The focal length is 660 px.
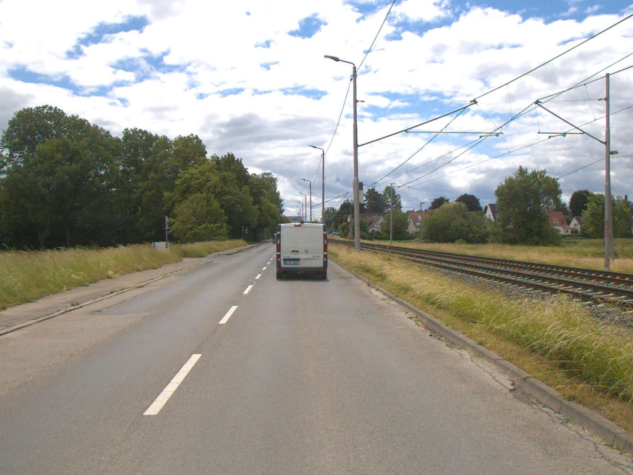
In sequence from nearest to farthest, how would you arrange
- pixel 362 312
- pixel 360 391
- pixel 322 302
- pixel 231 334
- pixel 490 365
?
pixel 360 391 < pixel 490 365 < pixel 231 334 < pixel 362 312 < pixel 322 302

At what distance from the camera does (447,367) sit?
7.94 metres

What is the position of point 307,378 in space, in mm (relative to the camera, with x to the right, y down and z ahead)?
(-98, 1474, 7259)

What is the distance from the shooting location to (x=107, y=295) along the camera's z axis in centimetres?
1815

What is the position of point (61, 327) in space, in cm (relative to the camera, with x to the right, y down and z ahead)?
(-473, 159, 1222)

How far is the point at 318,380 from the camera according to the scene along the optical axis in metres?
7.13

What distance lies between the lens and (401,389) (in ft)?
22.6

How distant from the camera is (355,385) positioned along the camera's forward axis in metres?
6.93

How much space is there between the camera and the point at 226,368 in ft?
25.8

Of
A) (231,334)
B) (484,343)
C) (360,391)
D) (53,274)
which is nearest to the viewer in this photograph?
(360,391)

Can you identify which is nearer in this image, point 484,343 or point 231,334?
point 484,343

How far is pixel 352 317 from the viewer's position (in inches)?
506

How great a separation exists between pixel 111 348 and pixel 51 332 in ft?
7.86

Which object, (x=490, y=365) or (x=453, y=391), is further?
(x=490, y=365)

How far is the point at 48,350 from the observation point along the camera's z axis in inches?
375

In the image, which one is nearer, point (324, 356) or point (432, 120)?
point (324, 356)

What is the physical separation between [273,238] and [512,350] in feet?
60.7

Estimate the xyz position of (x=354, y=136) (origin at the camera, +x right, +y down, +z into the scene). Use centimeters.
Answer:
(171, -433, 2961)

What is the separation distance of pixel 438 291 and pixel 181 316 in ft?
17.0

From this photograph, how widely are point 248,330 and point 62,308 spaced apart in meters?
6.20

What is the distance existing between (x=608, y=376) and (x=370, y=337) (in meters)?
4.46

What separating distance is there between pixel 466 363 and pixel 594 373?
68.8 inches

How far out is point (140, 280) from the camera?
23.8 meters
